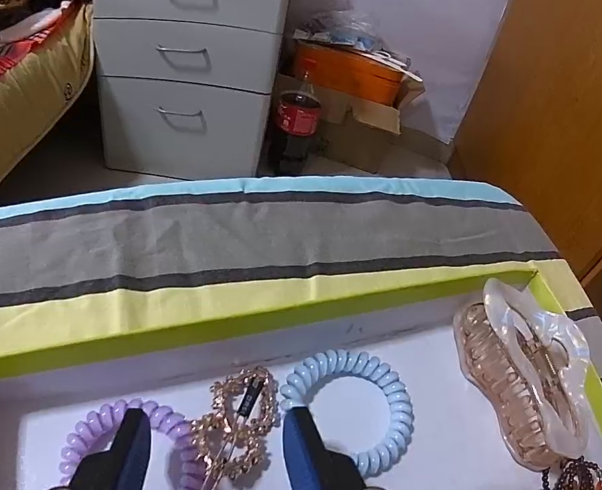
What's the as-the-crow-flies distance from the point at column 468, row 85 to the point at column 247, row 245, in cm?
Around 129.9 centimeters.
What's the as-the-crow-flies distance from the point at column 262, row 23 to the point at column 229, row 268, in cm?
Around 69.0 centimeters.
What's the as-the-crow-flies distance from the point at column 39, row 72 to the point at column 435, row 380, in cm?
Around 78.1 centimeters.
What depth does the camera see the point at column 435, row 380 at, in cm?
17.5 centimeters, roughly.
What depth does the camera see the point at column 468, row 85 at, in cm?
Somewhere near 122.3 centimeters.
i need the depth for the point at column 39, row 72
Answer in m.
I'd estimate 0.603 meters.
